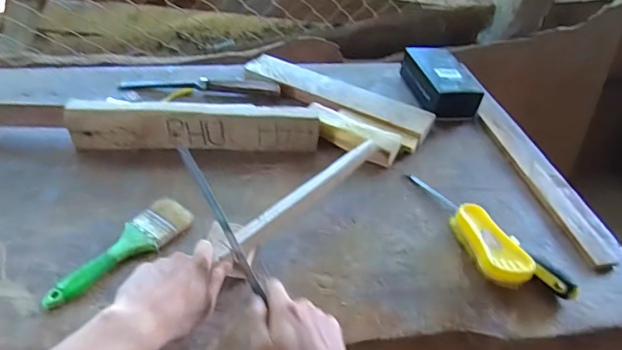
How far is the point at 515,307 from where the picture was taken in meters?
0.537

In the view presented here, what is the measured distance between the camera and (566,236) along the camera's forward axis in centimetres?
62.3

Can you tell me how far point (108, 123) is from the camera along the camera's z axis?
66.4cm

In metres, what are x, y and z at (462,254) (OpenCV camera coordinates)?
(0.212, 0.112, 0.595)

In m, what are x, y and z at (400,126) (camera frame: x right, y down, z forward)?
(0.161, -0.087, 0.760)

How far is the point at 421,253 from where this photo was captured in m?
0.582

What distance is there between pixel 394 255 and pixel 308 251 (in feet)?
0.386

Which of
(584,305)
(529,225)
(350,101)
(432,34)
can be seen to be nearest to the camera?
(584,305)

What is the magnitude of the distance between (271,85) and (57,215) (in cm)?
44.2

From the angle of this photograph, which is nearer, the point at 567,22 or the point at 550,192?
the point at 550,192

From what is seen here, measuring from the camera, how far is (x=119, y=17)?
2118 millimetres

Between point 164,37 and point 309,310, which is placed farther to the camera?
point 164,37

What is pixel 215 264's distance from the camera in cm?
48.5

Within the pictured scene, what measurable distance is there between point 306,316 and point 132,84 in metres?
0.628

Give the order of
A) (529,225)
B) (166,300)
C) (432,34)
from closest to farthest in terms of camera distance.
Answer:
(166,300), (529,225), (432,34)

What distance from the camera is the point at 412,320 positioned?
50.6cm

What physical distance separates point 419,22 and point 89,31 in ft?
5.425

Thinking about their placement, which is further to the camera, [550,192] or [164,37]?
[164,37]

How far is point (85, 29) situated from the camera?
82.18 inches

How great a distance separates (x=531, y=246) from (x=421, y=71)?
0.399m

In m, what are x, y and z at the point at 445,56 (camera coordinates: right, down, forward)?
(0.288, -0.252, 0.906)

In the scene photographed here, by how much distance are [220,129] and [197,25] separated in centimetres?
167.3

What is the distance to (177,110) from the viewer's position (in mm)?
672
